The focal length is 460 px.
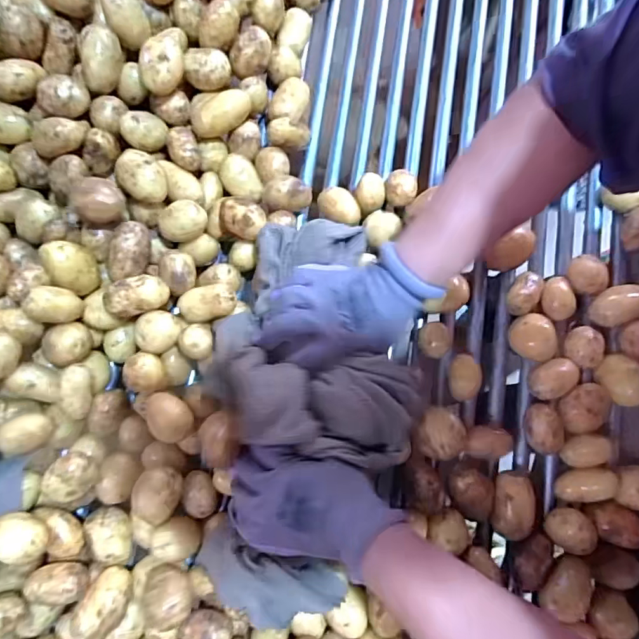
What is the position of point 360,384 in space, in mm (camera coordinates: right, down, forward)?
(33, 53, 371)

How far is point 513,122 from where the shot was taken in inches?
13.52

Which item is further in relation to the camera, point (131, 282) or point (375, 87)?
point (375, 87)

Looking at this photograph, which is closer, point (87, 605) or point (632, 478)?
point (87, 605)

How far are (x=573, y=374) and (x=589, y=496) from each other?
11.1cm

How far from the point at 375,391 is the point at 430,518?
136mm

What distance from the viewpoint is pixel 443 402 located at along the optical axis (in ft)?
1.40

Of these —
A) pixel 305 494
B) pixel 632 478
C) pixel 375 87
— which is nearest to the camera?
pixel 305 494

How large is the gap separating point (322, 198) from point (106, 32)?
246 millimetres

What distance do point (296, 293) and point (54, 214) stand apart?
0.24 meters

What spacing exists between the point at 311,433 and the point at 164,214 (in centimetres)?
24.0

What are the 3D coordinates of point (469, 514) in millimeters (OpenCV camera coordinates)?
(134, 176, 406)

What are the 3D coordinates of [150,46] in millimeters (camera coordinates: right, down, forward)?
(-158, -253, 438)

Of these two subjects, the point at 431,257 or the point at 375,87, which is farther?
the point at 375,87

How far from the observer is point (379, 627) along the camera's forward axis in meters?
0.37

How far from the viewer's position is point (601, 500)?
41.0 cm

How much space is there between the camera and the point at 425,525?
400mm

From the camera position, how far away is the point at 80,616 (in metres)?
0.36

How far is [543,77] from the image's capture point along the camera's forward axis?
1.085ft

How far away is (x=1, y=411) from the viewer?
39.3cm

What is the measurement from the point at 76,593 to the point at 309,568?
196 mm

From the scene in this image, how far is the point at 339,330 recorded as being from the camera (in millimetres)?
377

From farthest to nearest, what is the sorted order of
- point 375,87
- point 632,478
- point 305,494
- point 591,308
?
1. point 375,87
2. point 591,308
3. point 632,478
4. point 305,494
